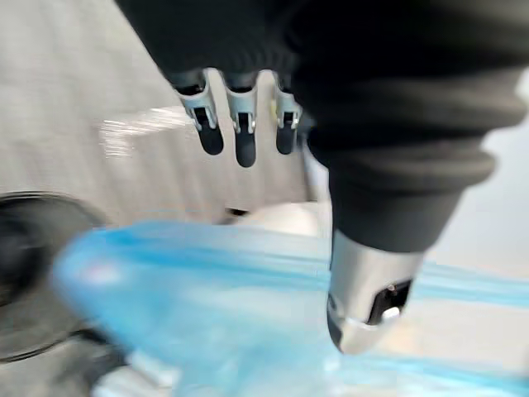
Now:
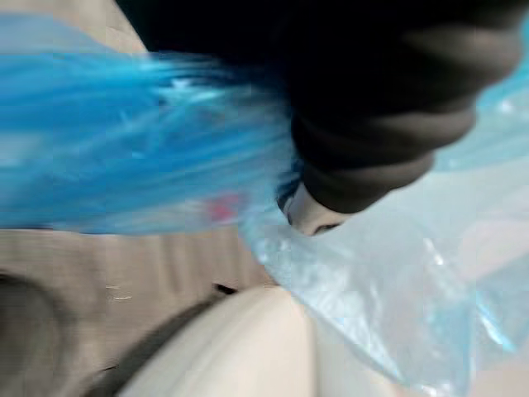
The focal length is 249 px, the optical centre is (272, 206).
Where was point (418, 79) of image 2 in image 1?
on the gripper
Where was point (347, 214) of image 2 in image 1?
on the gripper
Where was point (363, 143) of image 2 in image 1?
on the gripper
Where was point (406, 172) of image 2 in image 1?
on the gripper
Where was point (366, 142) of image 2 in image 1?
on the gripper
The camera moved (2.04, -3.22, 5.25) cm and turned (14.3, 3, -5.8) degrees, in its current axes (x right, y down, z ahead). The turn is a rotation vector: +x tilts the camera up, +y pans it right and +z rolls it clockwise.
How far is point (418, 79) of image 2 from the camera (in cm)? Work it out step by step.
Same point in image 1: it moves with the camera, so can't triangulate
Depth ≈ 4.5 cm
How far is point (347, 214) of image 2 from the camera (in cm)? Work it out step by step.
Same point in image 1: it moves with the camera, so can't triangulate
Depth ≈ 8.0 cm
